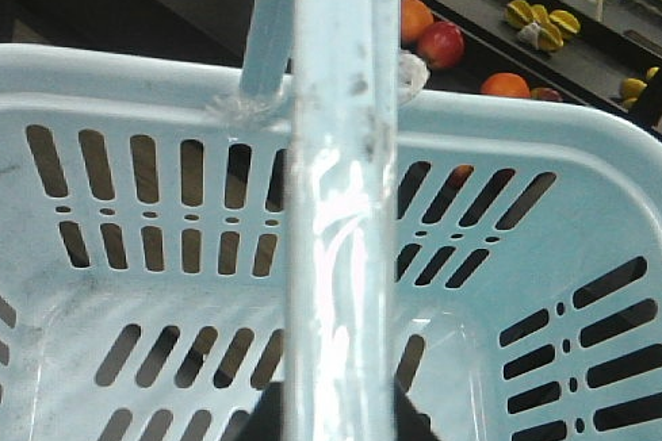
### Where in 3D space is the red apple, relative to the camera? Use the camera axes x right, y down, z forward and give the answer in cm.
(22.5, -43.7, 135.3)

